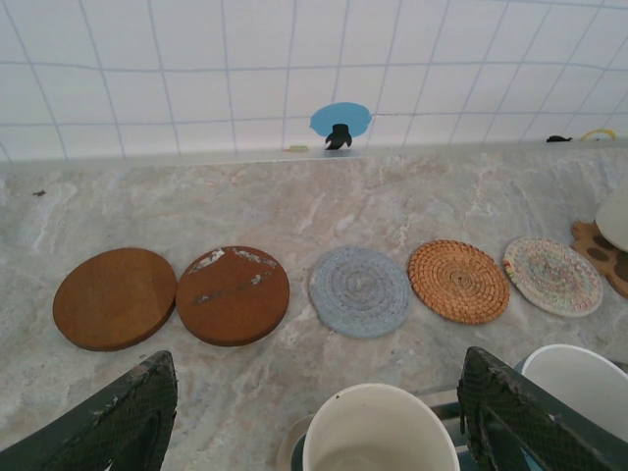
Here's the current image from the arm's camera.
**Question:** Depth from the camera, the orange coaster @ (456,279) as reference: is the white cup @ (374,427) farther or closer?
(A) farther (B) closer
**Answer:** (B) closer

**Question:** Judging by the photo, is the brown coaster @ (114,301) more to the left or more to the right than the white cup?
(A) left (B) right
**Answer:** (A) left

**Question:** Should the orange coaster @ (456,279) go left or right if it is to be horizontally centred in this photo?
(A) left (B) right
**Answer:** (A) left

